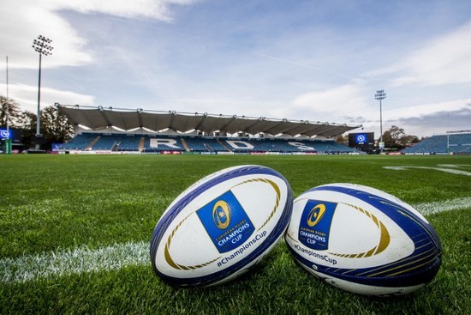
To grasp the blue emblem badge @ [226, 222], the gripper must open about 7.5cm.
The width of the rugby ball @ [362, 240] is 18.1cm.
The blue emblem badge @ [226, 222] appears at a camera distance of 56.4cm.
